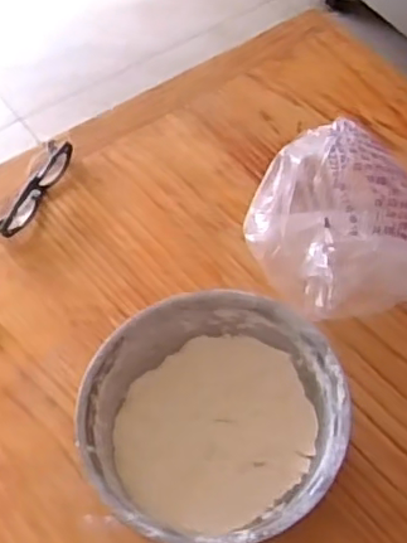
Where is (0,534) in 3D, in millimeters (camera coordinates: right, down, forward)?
(-179, 237, 677)

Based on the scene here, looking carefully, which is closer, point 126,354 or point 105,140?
point 126,354

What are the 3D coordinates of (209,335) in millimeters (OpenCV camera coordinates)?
(8, 67, 752)

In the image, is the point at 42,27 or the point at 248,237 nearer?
the point at 248,237

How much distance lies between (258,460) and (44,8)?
78.46 inches

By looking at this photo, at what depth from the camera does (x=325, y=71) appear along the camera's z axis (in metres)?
1.00

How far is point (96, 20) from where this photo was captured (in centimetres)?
229.3

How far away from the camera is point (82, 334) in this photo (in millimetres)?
788

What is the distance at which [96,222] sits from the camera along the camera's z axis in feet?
2.86

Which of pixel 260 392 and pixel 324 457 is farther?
pixel 260 392

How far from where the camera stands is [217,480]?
713 mm

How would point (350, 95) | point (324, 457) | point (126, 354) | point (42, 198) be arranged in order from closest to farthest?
point (324, 457) < point (126, 354) < point (42, 198) < point (350, 95)

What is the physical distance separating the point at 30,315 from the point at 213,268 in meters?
0.20

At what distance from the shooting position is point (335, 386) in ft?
2.17

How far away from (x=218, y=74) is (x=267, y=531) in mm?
654

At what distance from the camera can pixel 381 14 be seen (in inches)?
74.22

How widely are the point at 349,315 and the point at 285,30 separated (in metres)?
0.52

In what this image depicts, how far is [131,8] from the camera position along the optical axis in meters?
2.32

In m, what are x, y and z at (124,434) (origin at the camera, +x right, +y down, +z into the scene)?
(-0.075, 0.160, 0.718)

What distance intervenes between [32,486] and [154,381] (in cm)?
14.7

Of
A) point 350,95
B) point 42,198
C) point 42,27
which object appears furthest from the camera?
point 42,27

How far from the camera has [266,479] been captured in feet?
2.32

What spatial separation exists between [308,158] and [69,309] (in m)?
0.31
